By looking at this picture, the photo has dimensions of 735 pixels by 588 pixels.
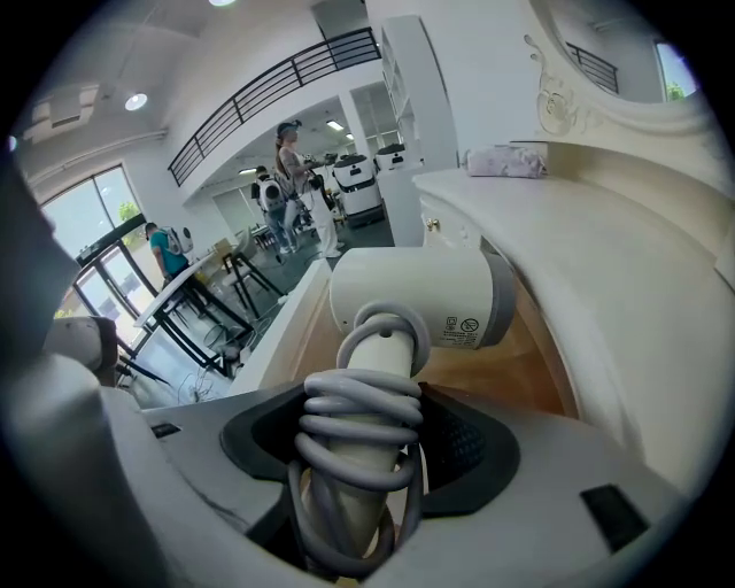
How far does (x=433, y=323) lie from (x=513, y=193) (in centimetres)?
24.2

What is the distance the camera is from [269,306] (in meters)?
1.75

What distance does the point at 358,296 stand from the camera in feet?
0.34

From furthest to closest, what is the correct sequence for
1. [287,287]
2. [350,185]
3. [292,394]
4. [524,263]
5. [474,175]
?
[350,185]
[287,287]
[474,175]
[524,263]
[292,394]

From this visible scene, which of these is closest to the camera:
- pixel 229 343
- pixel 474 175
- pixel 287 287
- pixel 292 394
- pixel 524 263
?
pixel 292 394

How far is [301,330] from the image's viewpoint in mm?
166

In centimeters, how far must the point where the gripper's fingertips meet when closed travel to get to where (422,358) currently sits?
4.4

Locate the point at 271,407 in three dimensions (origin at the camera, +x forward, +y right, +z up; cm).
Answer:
(5.2, -3.5, -4.2)

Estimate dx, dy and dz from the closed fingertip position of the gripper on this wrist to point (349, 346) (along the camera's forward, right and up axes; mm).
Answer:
(-14, -2, 24)

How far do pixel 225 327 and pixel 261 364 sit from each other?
198.0cm

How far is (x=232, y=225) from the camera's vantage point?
4710 millimetres

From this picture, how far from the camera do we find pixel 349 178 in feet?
7.47

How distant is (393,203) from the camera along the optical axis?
48.07 inches

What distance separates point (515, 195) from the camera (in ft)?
0.56

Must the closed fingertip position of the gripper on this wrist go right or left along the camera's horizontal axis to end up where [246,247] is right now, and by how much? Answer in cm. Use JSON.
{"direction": "left", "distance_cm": 109.5}

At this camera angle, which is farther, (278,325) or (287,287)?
(287,287)

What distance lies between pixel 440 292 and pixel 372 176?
2.87 metres

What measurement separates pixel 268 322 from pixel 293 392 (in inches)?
68.47

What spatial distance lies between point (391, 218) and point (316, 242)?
195.0 cm

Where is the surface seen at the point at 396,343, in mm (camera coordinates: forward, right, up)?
(87, 16, -26)

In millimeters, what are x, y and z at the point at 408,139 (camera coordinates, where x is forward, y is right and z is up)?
(1383, 418, 1554)

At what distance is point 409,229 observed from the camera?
4.360ft

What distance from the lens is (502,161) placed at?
0.24 meters

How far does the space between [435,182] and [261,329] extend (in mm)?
1711

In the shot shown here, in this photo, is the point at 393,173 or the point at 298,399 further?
the point at 393,173

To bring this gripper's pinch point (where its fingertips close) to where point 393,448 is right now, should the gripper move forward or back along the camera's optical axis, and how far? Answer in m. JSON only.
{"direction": "back", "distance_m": 0.051}

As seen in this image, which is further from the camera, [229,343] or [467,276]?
[229,343]
